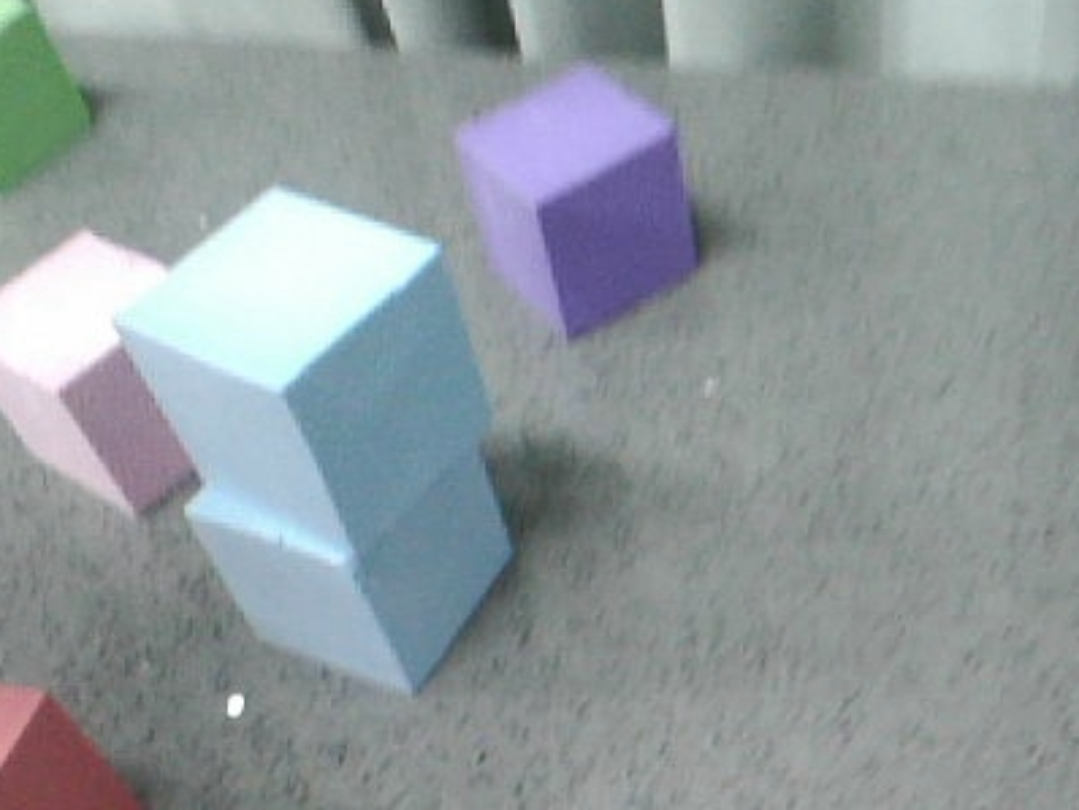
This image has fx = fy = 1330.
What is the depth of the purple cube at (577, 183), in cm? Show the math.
Physical size ≈ 8.4 cm
Endpoints: (531, 93), (639, 303)
Size in pixels = sqrt((639 - 531)^2 + (303 - 93)^2) = 236 px
Distance = focal length * physical size / size in pixels = 1330 * 8.4 / 236 = 47.3 cm
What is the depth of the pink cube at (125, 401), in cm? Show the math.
Physical size ≈ 8.7 cm
Endpoints: (32, 267), (180, 481)
Size in pixels = sqrt((180 - 32)^2 + (481 - 267)^2) = 260 px
Distance = focal length * physical size / size in pixels = 1330 * 8.7 / 260 = 44.5 cm
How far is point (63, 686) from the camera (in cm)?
42.1
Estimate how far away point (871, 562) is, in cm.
41.0
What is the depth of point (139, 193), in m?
0.60
